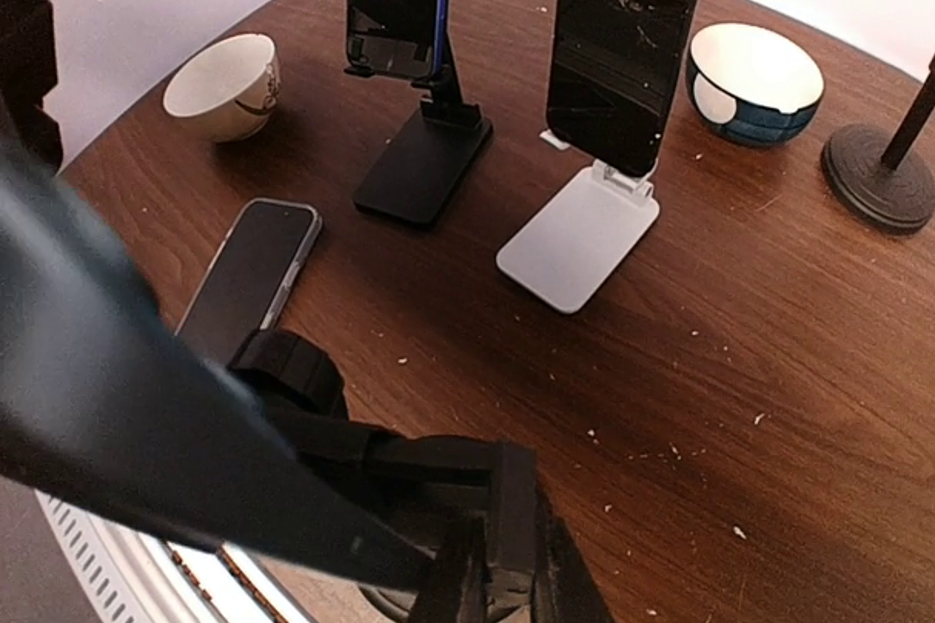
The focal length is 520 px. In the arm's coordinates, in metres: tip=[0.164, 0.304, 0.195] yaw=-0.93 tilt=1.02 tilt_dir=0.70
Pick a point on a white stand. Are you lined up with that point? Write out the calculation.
White stand: pixel (570, 247)
Spot straight below the gripper: (541, 560)
Gap right in the picture ≈ 0.027 m
Gap up in the picture ≈ 0.193 m
Picture right, in the arm's axes = (cos(yaw), sin(yaw)) = (cos(-0.93), sin(-0.93)) = (0.598, -0.802)
Picture up, in the arm's axes = (-sin(yaw), cos(yaw)) = (0.802, 0.598)
Move = gap right * picture right + gap up * picture up = 0.027 * (0.598, -0.802) + 0.193 * (0.802, 0.598) = (0.171, 0.094) m
Goal = tip + move = (0.164, 0.304) + (0.171, 0.094) = (0.335, 0.398) m
Distance to move = sqrt(0.171^2 + 0.094^2) = 0.195 m
Lined up (within 0.02 m)? 0.195 >= 0.02, so no
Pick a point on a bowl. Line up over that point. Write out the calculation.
Bowl: pixel (750, 62)
Spot straight below the gripper: (541, 560)
Gap right in the picture ≈ 0.197 m
Gap up in the picture ≈ 0.347 m
Picture right, in the arm's axes = (cos(yaw), sin(yaw)) = (cos(-0.93), sin(-0.93)) = (0.598, -0.802)
Picture up, in the arm's axes = (-sin(yaw), cos(yaw)) = (0.802, 0.598)
Move = gap right * picture right + gap up * picture up = 0.197 * (0.598, -0.802) + 0.347 * (0.802, 0.598) = (0.396, 0.050) m
Goal = tip + move = (0.164, 0.304) + (0.396, 0.050) = (0.560, 0.354) m
Distance to move = sqrt(0.396^2 + 0.050^2) = 0.399 m
Lined up before moving (within 0.02 m)? 0.399 >= 0.02, so no
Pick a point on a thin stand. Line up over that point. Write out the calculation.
Thin stand: pixel (884, 184)
Spot straight below the gripper: (541, 560)
Gap right in the picture ≈ 0.288 m
Gap up in the picture ≈ 0.229 m
Picture right, in the arm's axes = (cos(yaw), sin(yaw)) = (cos(-0.93), sin(-0.93)) = (0.598, -0.802)
Picture up, in the arm's axes = (-sin(yaw), cos(yaw)) = (0.802, 0.598)
Move = gap right * picture right + gap up * picture up = 0.288 * (0.598, -0.802) + 0.229 * (0.802, 0.598) = (0.356, -0.094) m
Goal = tip + move = (0.164, 0.304) + (0.356, -0.094) = (0.520, 0.210) m
Distance to move = sqrt(0.356^2 + (-0.094)^2) = 0.368 m
Lined up before moving (within 0.02 m)? 0.368 >= 0.02, so no
